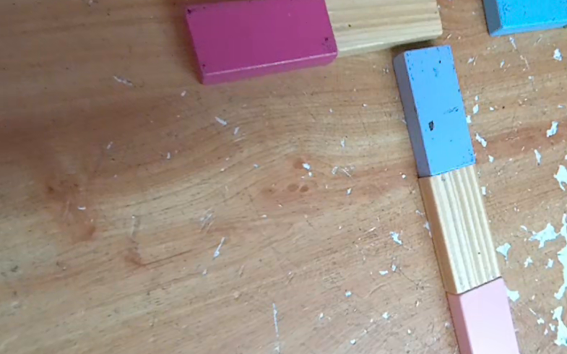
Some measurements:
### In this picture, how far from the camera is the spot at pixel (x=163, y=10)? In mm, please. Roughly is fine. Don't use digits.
two hundred thirty-four millimetres

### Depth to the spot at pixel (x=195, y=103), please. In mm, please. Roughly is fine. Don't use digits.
two hundred thirty-three millimetres

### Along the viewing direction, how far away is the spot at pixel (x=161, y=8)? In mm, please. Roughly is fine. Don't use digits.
two hundred thirty-four millimetres

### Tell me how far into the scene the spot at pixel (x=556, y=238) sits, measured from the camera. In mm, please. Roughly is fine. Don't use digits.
two hundred sixty-three millimetres

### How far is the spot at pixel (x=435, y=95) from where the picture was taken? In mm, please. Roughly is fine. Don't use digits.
two hundred forty millimetres

